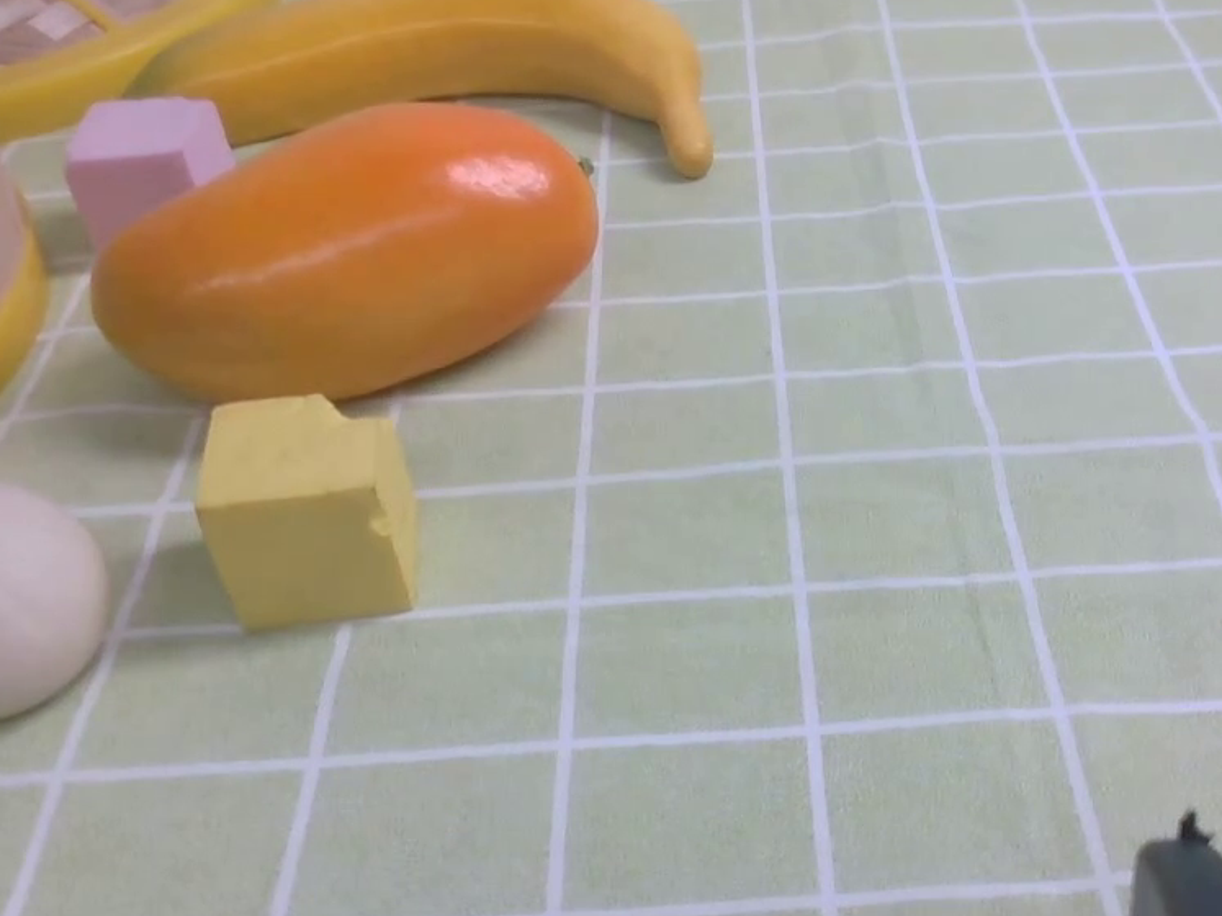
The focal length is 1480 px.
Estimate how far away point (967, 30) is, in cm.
50.8
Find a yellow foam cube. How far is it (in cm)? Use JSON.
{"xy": [308, 512], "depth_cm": 29.6}
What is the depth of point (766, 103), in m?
0.48
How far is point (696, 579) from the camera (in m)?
0.32
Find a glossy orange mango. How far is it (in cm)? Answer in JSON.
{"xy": [380, 247], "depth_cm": 35.0}
